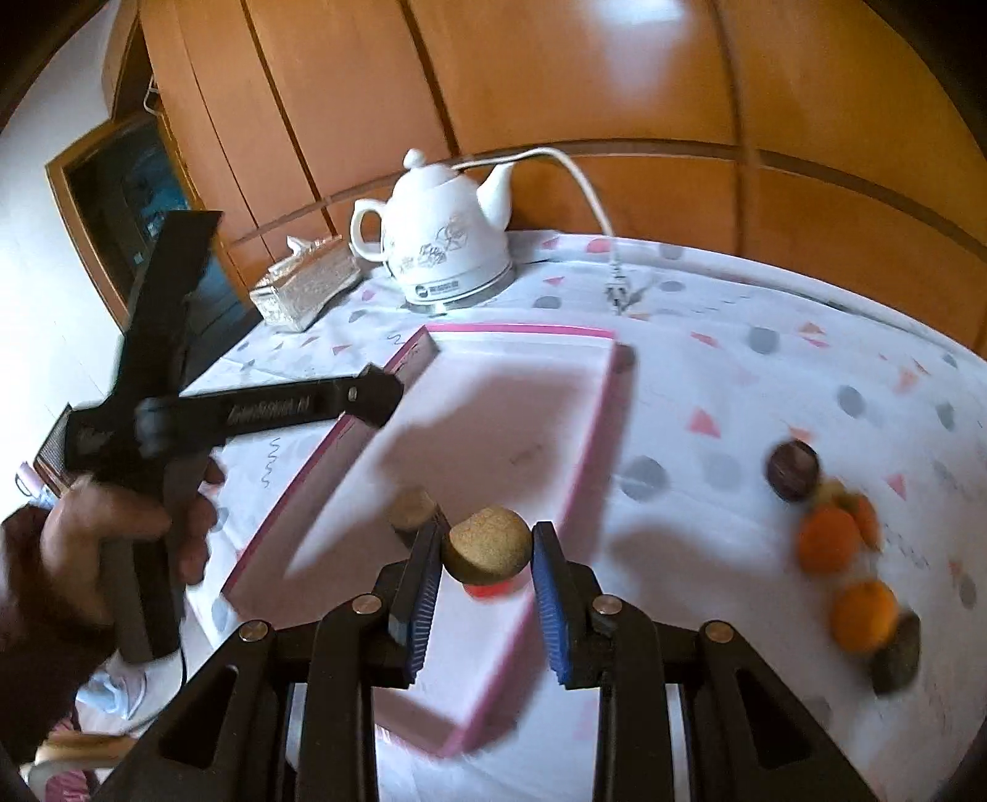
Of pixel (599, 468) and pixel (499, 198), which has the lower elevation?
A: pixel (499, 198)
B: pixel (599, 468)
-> B
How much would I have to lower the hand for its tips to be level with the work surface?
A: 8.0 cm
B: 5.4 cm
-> A
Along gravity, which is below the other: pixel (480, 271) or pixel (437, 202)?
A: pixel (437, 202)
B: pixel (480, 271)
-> B
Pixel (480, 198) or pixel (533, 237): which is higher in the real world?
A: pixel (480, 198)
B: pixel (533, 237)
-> A
